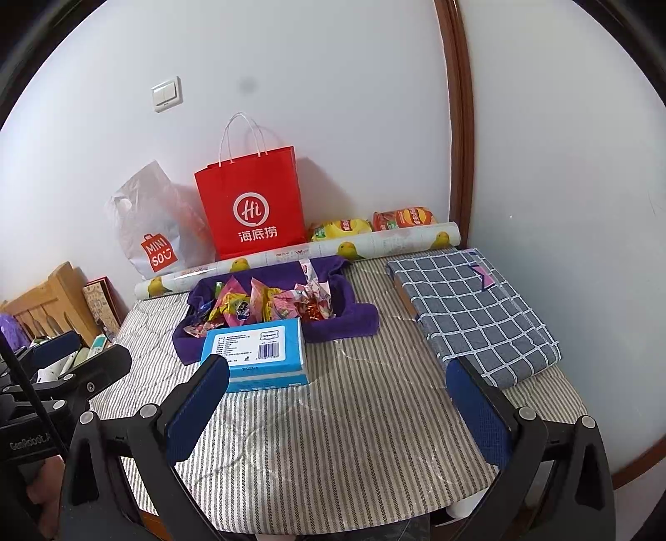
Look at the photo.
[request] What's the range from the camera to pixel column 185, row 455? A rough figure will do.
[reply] The distance from the camera to pixel column 185, row 455 comes out to 63 millimetres.
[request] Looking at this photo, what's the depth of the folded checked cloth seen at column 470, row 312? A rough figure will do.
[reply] Judging by eye, the folded checked cloth seen at column 470, row 312 is 401 millimetres from the camera.
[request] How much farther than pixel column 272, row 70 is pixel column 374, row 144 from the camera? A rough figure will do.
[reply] The additional distance from the camera to pixel column 374, row 144, beyond pixel column 272, row 70, is 155 millimetres.
